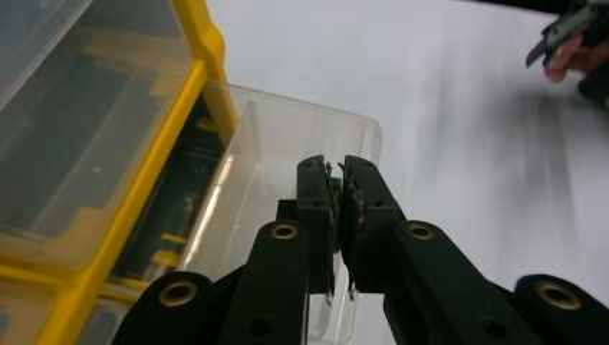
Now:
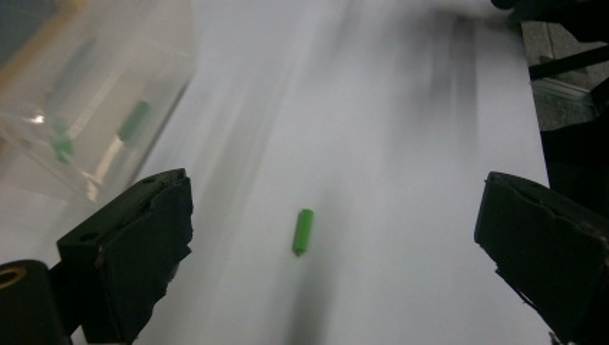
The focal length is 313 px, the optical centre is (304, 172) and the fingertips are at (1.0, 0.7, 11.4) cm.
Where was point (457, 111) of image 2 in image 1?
[554, 201]
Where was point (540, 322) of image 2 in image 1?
out of view
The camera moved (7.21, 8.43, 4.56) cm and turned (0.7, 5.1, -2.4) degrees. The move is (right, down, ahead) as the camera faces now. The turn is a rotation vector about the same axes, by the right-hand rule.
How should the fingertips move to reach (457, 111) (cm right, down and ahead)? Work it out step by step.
Same point in image 1: (554, 201)
Lens distortion: small
With the camera's turn undone = (554, 201) rotated by (-0.7, -5.1, 2.4) degrees = (510, 212)
Parallax in y = 212 - 111 = 101 px
Pixels from centre = 212 - 172 = 40 px
Depth = (focal length × move down - pixels from centre × move ahead) / parallax = (313 × 8.43 - 40 × 4.56) / 101 = (2638.59 - 182.4) / 101 = 2456.19 / 101 = 24.3 cm
Right of the camera = (x - centre x) × depth / focal length = (457 - 304) × 24.3 / 313 = 11.9 cm
Down from the camera = (y - centre y) × depth / focal length = (111 - 172) × 24.3 / 313 = -4.7 cm
From the fingertips = (right, down, depth) - fingertips = (11.9, -4.7, 24.3) - (1.0, 0.7, 11.4) = (10.9, -5.4, 12.9) cm
Between the fingers? no
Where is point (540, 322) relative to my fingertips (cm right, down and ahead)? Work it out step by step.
Same point in image 1: out of view, so can't triangulate
Depth by eye ≈ 17.5 cm
Right of the camera ≈ 13.4 cm
Down from the camera ≈ 8.5 cm
From the fingertips = (right, down, depth) - fingertips = (13.4, 8.5, 17.5) - (1.0, 0.7, 11.4) = (12.4, 7.8, 6.1) cm
Between the fingers? no
